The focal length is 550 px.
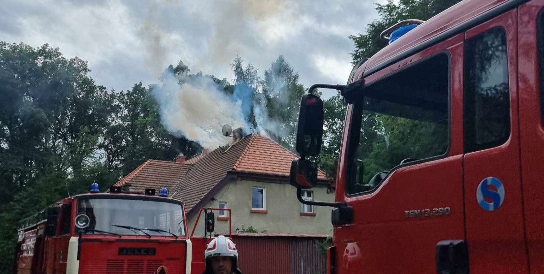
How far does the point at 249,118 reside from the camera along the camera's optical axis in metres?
39.4

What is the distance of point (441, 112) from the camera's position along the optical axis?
3.11 m

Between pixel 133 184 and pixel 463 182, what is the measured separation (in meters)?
27.3

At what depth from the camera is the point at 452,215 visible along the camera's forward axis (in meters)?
2.73

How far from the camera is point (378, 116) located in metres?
3.82

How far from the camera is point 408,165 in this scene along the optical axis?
316 centimetres

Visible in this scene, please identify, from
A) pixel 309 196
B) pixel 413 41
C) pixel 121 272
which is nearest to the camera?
pixel 413 41

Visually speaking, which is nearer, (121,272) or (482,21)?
(482,21)

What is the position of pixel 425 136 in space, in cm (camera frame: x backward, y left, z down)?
(-322, -89, 0)

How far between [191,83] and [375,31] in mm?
17547

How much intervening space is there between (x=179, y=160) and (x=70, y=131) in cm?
2180

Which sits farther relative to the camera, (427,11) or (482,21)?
(427,11)

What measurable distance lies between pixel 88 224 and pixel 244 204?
1567 centimetres

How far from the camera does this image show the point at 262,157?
26930 millimetres

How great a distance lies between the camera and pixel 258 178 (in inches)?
991

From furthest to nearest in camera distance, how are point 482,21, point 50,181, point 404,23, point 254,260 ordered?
point 50,181, point 254,260, point 404,23, point 482,21

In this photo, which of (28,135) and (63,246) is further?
(28,135)

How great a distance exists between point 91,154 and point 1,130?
24.6 feet

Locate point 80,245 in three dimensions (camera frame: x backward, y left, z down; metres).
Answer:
(-8.61, 3.01, 1.70)

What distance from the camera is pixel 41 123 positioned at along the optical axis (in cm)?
4577

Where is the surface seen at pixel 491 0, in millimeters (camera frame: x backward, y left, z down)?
(-2847, -1127, -700)

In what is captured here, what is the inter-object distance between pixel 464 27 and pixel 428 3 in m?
16.4

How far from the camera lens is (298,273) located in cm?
1729
